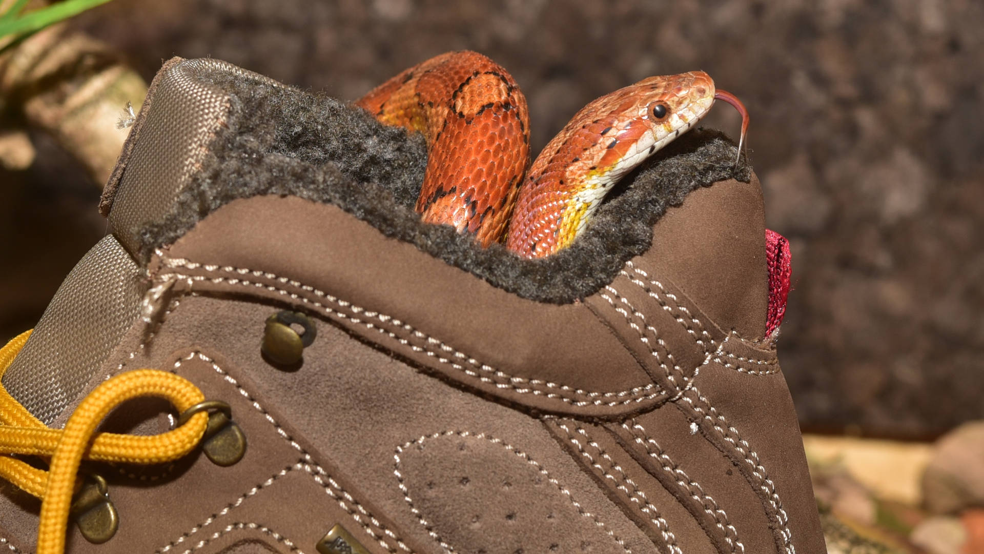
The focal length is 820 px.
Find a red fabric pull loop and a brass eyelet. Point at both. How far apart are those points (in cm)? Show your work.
Red fabric pull loop: at (776, 278), depth ≈ 20.5 cm
Brass eyelet: at (219, 433), depth ≈ 16.2 cm
Offset in the image plane ≈ 12.9 cm
Depth offset = 20.5 - 16.2 = 4.3 cm
Straight-line distance = √(offset in the image plane² + depth offset²) = √(12.9² + 4.3²) = 13.6 cm
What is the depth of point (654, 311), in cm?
17.3
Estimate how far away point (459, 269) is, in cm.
16.5
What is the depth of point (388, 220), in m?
0.163
